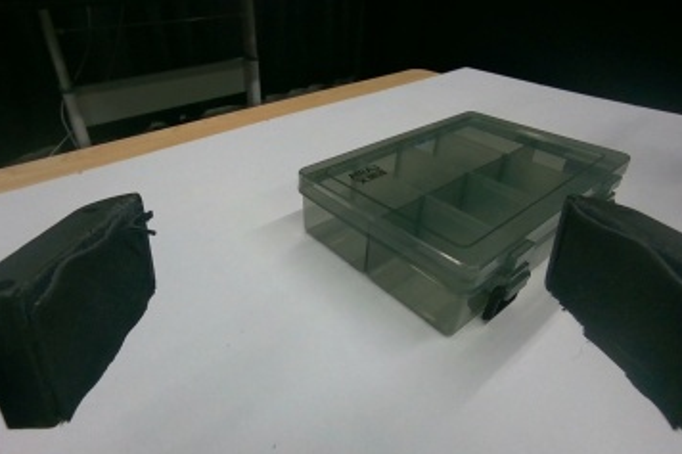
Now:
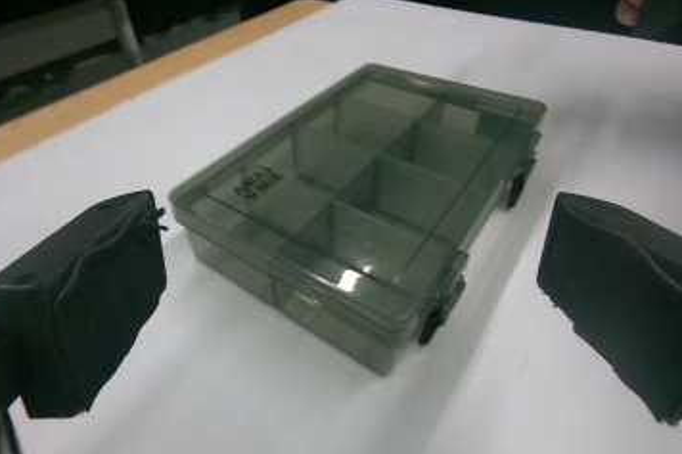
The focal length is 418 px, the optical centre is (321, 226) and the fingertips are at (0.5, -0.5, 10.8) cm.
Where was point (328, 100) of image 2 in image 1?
[431, 131]
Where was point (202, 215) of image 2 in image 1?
[323, 185]
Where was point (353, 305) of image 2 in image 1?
[432, 256]
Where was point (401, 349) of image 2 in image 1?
[467, 311]
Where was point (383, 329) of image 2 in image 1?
[455, 277]
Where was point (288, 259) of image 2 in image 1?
[386, 220]
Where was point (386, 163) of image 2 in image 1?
[474, 178]
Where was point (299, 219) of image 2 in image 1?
[398, 200]
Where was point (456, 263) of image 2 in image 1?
[522, 247]
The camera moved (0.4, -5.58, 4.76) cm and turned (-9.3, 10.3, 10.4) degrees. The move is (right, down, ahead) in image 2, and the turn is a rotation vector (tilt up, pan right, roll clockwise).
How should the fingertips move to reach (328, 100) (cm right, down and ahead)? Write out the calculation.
In image 1: (431, 131)
Lens distortion: small
Corrected for the turn = (431, 131) rotated by (9.3, -10.3, -10.4) degrees = (332, 48)
Parallax in y = 48 - 100 = -52 px
Pixels from centre = 48 - 226 = -178 px
Depth = (focal length · move down - pixels from centre · move ahead) / parallax = (418 · (-5.58) - (-178) · 4.76) / (-52) = (-2332.44 - (-847.28)) / (-52) = -1485.16 / (-52) = 28.6 cm
Right of the camera = (x - centre x) · depth / focal length = (328 - 321) · 28.6 / 418 = 0.5 cm
Down from the camera = (y - centre y) · depth / focal length = (100 - 226) · 28.6 / 418 = -8.6 cm
Offset = (right, down, depth) - fingertips = (0.5, -8.6, 28.6) - (0.5, -0.5, 10.8) = (0.0, -8.1, 17.8) cm
Between the fingers? no
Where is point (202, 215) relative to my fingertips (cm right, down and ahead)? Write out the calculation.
In image 1: (323, 185)
Lens distortion: small
Corrected for the turn = (323, 185) rotated by (9.3, -10.3, -10.4) degrees = (232, 121)
Parallax in y = 121 - 215 = -94 px
Pixels from centre = 121 - 226 = -105 px
Depth = (focal length · move down - pixels from centre · move ahead) / parallax = (418 · (-5.58) - (-105) · 4.76) / (-94) = (-2332.44 - (-499.8)) / (-94) = -1832.64 / (-94) = 19.5 cm
Right of the camera = (x - centre x) · depth / focal length = (202 - 321) · 19.5 / 418 = -5.6 cm
Down from the camera = (y - centre y) · depth / focal length = (215 - 226) · 19.5 / 418 = -0.5 cm
Offset = (right, down, depth) - fingertips = (-5.6, -0.5, 19.5) - (0.5, -0.5, 10.8) = (-6.1, 0.0, 8.7) cm
Between the fingers? no
